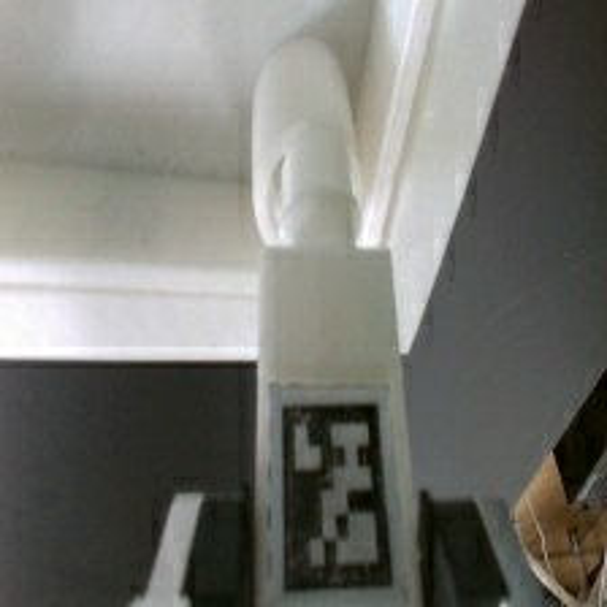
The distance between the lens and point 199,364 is 20.4 cm.
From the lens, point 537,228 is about 19.0 cm away.
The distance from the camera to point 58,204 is 13.5 cm.
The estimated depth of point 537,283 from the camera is 20.7 cm.
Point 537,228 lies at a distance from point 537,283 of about 2.3 cm.
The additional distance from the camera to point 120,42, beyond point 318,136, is 3.2 cm.
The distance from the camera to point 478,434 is 26.6 cm.
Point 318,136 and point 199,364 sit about 12.6 cm from each other.
